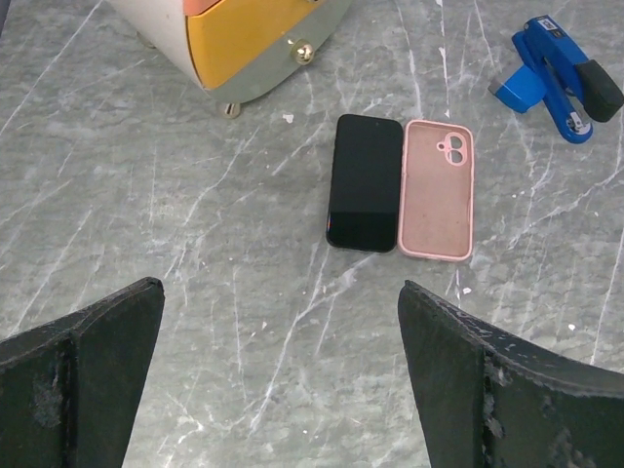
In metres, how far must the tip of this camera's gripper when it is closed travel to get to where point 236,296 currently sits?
0.264

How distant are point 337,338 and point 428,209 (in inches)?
6.47

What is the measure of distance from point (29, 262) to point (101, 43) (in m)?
0.253

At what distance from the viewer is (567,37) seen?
1.558 ft

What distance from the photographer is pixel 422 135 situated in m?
0.467

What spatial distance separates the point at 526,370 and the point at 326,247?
353 millimetres

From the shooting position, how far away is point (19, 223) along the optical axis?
0.398 metres

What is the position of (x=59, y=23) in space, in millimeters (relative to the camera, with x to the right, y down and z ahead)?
(-284, -237, 460)

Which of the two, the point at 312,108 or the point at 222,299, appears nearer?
the point at 222,299

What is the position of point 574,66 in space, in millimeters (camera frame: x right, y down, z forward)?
(279, -178, 455)

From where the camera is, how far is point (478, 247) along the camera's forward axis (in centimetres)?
44.3

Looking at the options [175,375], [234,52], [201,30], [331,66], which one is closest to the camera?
[201,30]

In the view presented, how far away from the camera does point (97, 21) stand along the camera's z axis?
0.466 metres

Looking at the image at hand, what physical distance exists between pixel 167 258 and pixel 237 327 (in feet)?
0.314

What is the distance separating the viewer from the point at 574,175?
0.478m

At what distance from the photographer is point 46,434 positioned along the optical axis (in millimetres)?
78

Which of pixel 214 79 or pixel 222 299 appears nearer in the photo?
pixel 214 79

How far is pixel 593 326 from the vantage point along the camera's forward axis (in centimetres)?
43.3

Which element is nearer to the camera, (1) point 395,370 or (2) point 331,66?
(1) point 395,370

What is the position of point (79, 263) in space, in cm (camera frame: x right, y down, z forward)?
(-22.4, 2.9, 39.4)

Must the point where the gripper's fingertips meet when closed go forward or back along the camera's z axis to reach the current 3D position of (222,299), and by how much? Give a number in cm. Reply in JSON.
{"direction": "forward", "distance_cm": 25.1}

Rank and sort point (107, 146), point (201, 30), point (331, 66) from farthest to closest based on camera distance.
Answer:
point (331, 66) → point (107, 146) → point (201, 30)

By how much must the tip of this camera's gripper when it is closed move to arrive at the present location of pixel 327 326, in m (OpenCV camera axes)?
(0.026, 0.070, 0.256)

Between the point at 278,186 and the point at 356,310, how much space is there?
148mm

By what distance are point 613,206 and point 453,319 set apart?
47.6cm

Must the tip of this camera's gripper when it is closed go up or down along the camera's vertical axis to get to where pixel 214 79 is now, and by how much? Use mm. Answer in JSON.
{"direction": "up", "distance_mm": 144}

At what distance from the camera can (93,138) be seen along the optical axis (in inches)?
16.88
